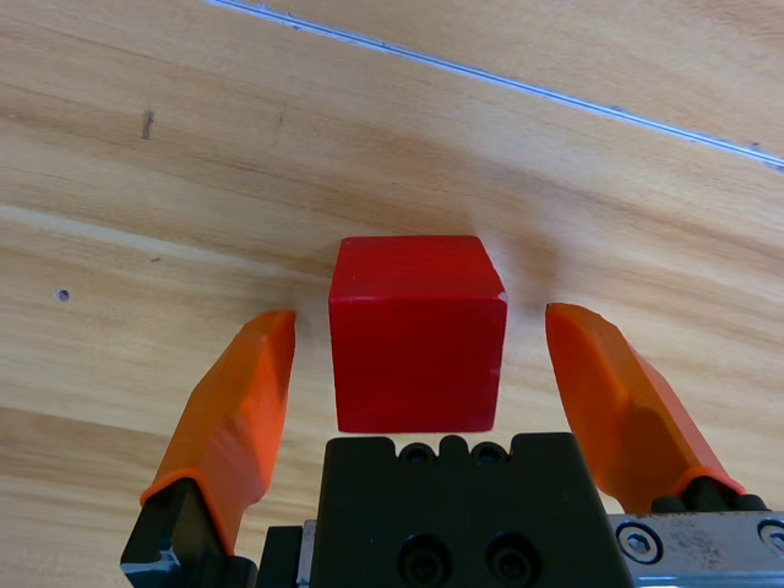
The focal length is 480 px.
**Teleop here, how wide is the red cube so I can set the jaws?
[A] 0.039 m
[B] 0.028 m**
A

